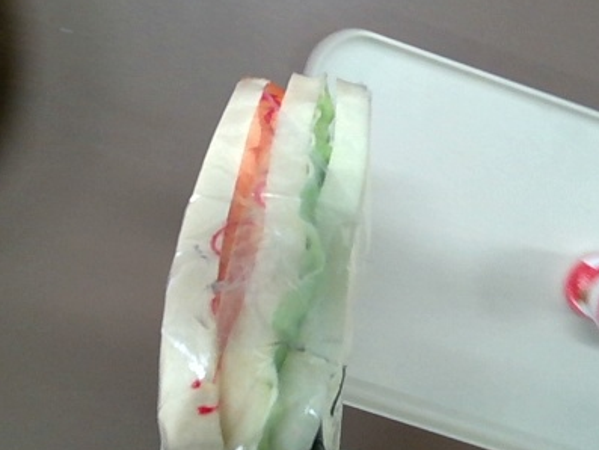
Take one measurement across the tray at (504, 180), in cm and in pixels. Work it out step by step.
Real size: about 26.0 cm
Opposite edges: (452, 437), (568, 103)
Size in pixels = sqrt((568 - 452)^2 + (437 - 103)^2) = 354 px
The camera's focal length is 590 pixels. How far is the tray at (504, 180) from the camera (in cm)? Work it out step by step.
Distance = focal length * real size / size in pixels = 590 * 26.0 / 354 = 43.3 cm
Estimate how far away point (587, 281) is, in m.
0.395
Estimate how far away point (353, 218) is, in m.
0.134
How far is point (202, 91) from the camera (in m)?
0.410
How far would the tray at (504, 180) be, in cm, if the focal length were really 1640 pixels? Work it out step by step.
Distance = focal length * real size / size in pixels = 1640 * 26.0 / 354 = 120.5 cm
